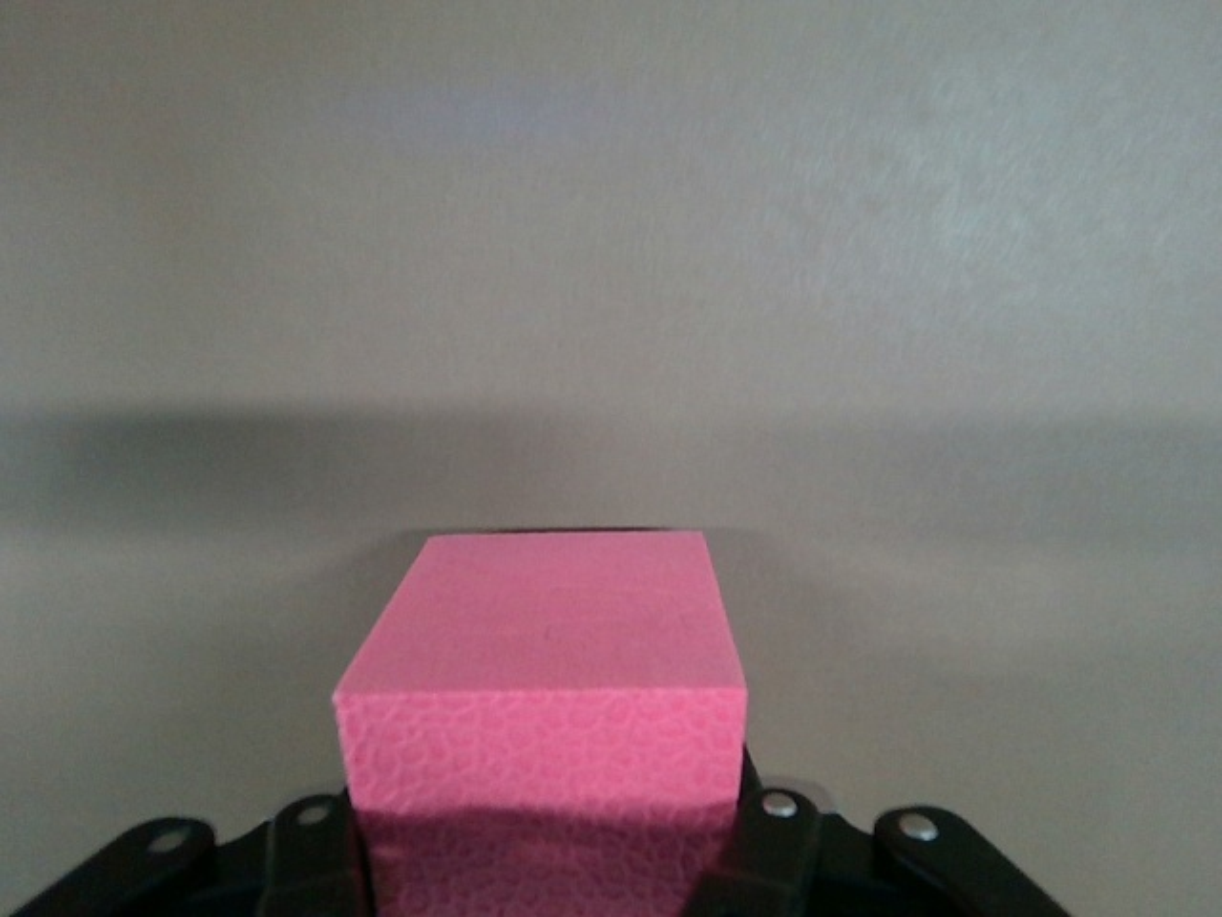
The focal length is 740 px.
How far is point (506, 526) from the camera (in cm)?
17.4
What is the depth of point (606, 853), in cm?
11.2
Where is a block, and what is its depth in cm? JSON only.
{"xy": [541, 702], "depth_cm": 10.4}
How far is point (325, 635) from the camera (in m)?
0.18
